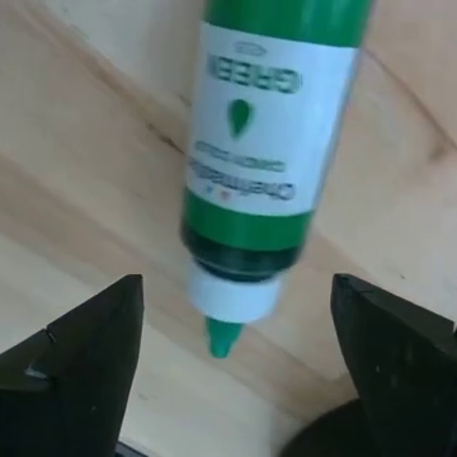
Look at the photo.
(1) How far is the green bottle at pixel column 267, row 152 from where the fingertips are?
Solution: The separation between the fingertips and the green bottle at pixel column 267, row 152 measures 4.2 centimeters.
